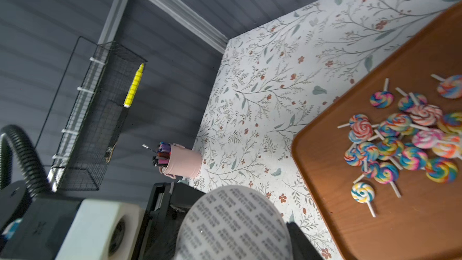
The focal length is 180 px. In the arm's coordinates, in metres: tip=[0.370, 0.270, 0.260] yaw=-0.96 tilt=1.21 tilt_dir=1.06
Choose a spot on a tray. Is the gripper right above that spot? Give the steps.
Tray: at (401, 237)
Going straight down, the gripper lands at: (372, 242)
Error right in the image ~ 0.031 m
Error up in the image ~ 0.005 m
Image right, in the arm's axes = (cos(yaw), sin(yaw)) = (cos(-0.96), sin(-0.96)) = (0.574, -0.819)
Image up, in the arm's axes = (-sin(yaw), cos(yaw)) = (0.819, 0.574)
Move = error right * image right + error up * image up = 0.031 * (0.574, -0.819) + 0.005 * (0.819, 0.574) = (0.022, -0.023) m
Target = tip + move = (0.370, 0.270) + (0.022, -0.023) = (0.392, 0.247) m
Length of the move = sqrt(0.022**2 + (-0.023)**2) = 0.032 m
Lined up (within 0.02 m)? 0.032 >= 0.02, so no
